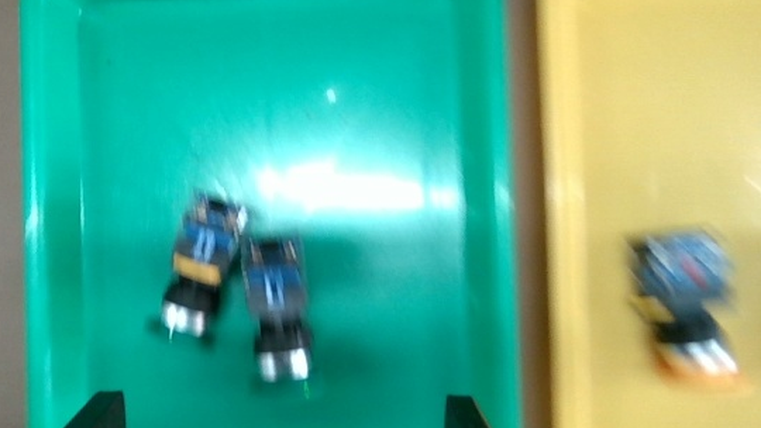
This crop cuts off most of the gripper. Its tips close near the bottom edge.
Operator: sideways and vertical correction to aim the gripper at the green tray near (x=126, y=82)?
Robot: left: 10 centimetres / up: 11 centimetres
Operator: How far left or right, up or down, and forward or back must the fingertips move to reach the yellow tray near (x=660, y=82)?
Robot: right: 20 centimetres / up: 11 centimetres / forward: 15 centimetres
Operator: Along the line the hand is pointing, how far ahead of the fingertips does the green tray near (x=126, y=82) lie?
Robot: approximately 16 centimetres
Operator: Tell me whether the yellow-capped button near (x=681, y=318) sits left of the fingers. True or false?
Robot: false
Operator: Measured only along the gripper's pointing direction, how far away from the fingertips is the yellow-capped button near (x=681, y=318)?
Robot: approximately 11 centimetres
